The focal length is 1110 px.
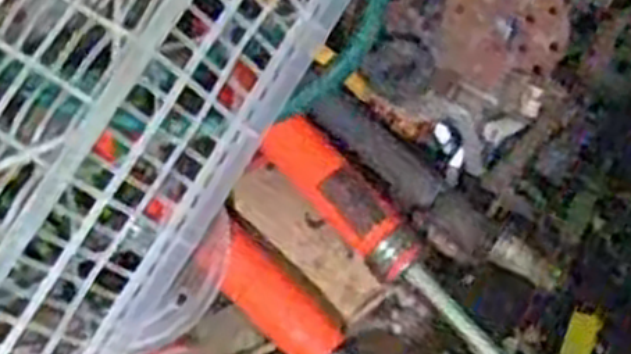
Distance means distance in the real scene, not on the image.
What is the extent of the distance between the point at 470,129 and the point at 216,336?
22.1 centimetres

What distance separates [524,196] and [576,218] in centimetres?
3.7

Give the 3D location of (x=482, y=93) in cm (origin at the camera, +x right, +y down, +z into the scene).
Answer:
(11.3, -5.6, 74.5)

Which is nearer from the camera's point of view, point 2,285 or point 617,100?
point 2,285

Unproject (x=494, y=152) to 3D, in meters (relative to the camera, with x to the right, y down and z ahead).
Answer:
(0.121, -0.017, 0.751)

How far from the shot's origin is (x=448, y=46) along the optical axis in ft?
2.452

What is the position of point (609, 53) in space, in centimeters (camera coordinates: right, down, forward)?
(19.6, -8.2, 73.7)

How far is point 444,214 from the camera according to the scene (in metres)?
0.757

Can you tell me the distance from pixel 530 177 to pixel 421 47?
11.3cm

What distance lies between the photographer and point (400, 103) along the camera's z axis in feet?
2.460

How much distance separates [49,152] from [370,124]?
0.856 feet

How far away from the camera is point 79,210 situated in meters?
0.572

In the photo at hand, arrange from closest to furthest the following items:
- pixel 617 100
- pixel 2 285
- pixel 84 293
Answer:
pixel 2 285
pixel 84 293
pixel 617 100

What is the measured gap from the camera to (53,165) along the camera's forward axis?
0.560 meters

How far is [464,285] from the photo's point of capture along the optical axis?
74.9 centimetres

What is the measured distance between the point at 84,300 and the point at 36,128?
109 mm

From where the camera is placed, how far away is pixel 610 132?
0.734m

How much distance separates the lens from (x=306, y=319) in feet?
2.403

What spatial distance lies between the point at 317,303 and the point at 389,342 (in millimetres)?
55

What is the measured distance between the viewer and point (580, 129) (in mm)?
737

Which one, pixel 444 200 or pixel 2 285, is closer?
pixel 2 285

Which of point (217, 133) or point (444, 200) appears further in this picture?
point (444, 200)

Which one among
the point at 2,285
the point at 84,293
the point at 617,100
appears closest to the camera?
the point at 2,285
